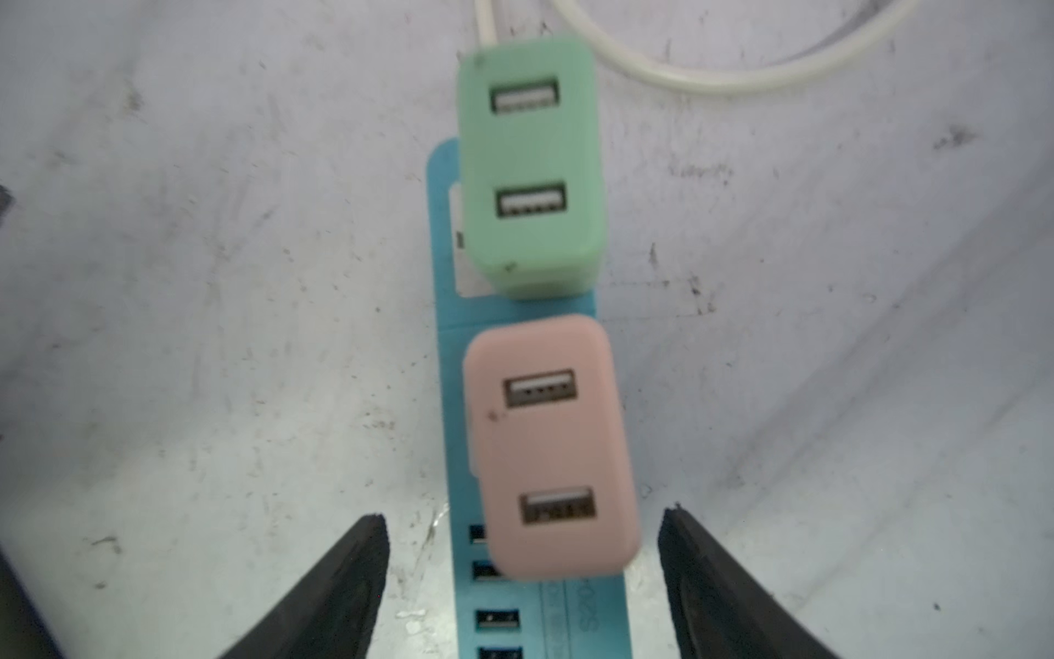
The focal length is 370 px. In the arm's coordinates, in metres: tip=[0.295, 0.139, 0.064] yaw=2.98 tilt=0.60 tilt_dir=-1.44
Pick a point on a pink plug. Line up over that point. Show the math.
Pink plug: at (548, 445)
Spot straight below the gripper: (538, 479)
Gap right in the picture ≈ 0.013 m
Gap up in the picture ≈ 0.026 m
Picture right, in the arm's axes = (cos(yaw), sin(yaw)) = (cos(2.98), sin(2.98)) = (-0.987, 0.161)
Picture up, in the arm's axes = (-sin(yaw), cos(yaw)) = (-0.161, -0.987)
Move = gap right × picture right + gap up × picture up = 0.013 × (-0.987, 0.161) + 0.026 × (-0.161, -0.987) = (-0.017, -0.024) m
Target = tip + move = (0.295, 0.139) + (-0.017, -0.024) = (0.278, 0.115) m
Length of the move = √((-0.017)² + (-0.024)²) = 0.029 m
Lined up already (within 0.02 m)? 0.029 ≥ 0.02, so no
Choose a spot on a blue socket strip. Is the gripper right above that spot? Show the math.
Blue socket strip: at (593, 622)
Spot straight below the gripper: (538, 479)
Gap right in the picture ≈ 0.019 m
Gap up in the picture ≈ -0.026 m
Picture right, in the arm's axes = (cos(yaw), sin(yaw)) = (cos(2.98), sin(2.98)) = (-0.987, 0.161)
Picture up, in the arm's axes = (-sin(yaw), cos(yaw)) = (-0.161, -0.987)
Move = gap right × picture right + gap up × picture up = 0.019 × (-0.987, 0.161) + (-0.026) × (-0.161, -0.987) = (-0.015, 0.029) m
Target = tip + move = (0.295, 0.139) + (-0.015, 0.029) = (0.280, 0.168) m
Length of the move = √((-0.015)² + 0.029²) = 0.033 m
Lined up (within 0.02 m)? 0.033 ≥ 0.02, so no
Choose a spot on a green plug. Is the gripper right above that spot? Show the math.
Green plug: at (530, 165)
Spot straight below the gripper: (538, 479)
Gap right in the picture ≈ 0.011 m, ignoring height (the point only appears left of the landing spot because of the viewpoint)
Gap up in the picture ≈ 0.072 m
Picture right, in the arm's axes = (cos(yaw), sin(yaw)) = (cos(2.98), sin(2.98)) = (-0.987, 0.161)
Picture up, in the arm's axes = (-sin(yaw), cos(yaw)) = (-0.161, -0.987)
Move = gap right × picture right + gap up × picture up = 0.011 × (-0.987, 0.161) + 0.072 × (-0.161, -0.987) = (-0.022, -0.069) m
Target = tip + move = (0.295, 0.139) + (-0.022, -0.069) = (0.273, 0.070) m
Length of the move = √((-0.022)² + (-0.069)²) = 0.072 m
Lined up (within 0.02 m)? 0.072 ≥ 0.02, so no
